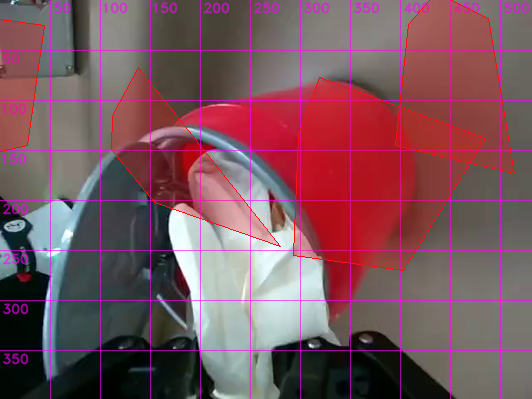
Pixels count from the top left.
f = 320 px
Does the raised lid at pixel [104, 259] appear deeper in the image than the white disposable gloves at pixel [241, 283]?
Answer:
yes
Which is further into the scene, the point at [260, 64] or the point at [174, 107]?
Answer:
point at [174, 107]
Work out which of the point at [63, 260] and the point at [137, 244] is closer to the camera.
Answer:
point at [63, 260]
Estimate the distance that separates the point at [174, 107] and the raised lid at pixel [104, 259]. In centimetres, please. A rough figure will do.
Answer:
34
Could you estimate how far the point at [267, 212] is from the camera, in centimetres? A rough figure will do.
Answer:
14
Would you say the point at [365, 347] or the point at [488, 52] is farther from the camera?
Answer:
point at [488, 52]
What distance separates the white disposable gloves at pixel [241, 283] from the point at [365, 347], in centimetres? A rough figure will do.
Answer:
5
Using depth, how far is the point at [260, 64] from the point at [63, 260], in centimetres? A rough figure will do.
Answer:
30
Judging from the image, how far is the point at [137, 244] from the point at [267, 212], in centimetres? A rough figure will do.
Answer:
11
